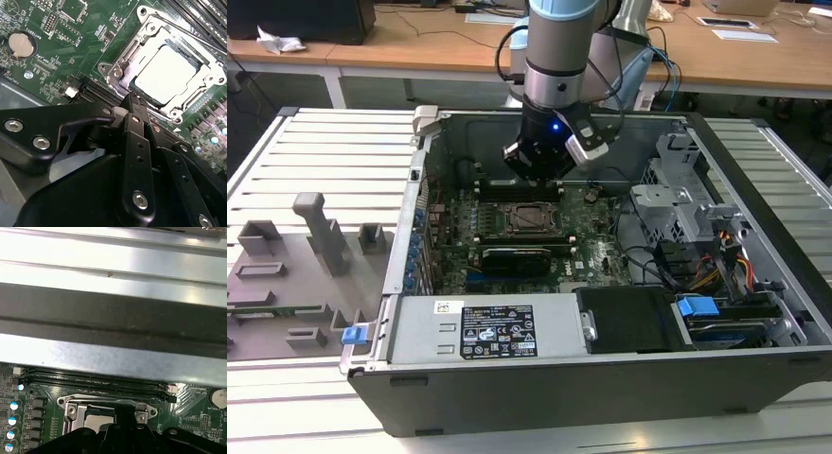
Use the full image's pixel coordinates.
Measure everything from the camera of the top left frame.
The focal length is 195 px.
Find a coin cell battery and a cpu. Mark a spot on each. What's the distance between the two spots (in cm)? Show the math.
Coin cell battery: pixel (20, 44), depth ≈ 15.8 cm
Cpu: pixel (165, 74), depth ≈ 16.8 cm
Gap across the image ≈ 12.3 cm
Depth gap = 16.8 - 15.8 = 1.0 cm
Total distance = √(gap across the image² + depth gap²) = √(12.3² + 1.0²) = 12.3 cm
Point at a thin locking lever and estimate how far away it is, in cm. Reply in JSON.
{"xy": [198, 38], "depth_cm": 15.8}
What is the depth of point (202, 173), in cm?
10.1
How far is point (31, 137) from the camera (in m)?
0.07
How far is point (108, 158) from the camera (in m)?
0.09
